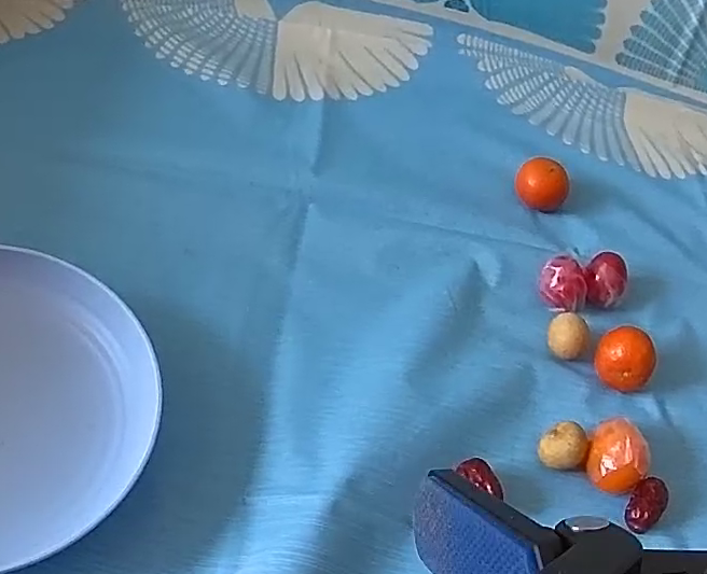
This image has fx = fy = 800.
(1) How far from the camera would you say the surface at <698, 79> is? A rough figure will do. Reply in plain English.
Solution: It's 703 mm away.
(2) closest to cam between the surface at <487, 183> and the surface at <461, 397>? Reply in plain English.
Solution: The surface at <461, 397> is in front.
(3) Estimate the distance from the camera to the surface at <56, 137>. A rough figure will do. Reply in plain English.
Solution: 519 mm, roughly.
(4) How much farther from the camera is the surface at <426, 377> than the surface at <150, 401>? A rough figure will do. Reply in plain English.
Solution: Just about 70 mm.
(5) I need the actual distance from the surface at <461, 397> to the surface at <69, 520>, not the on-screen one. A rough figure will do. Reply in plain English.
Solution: ~214 mm
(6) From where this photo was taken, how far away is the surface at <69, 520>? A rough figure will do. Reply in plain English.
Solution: It's about 329 mm away.
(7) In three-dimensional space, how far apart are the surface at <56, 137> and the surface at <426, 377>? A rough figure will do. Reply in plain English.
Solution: I'd say 296 mm.
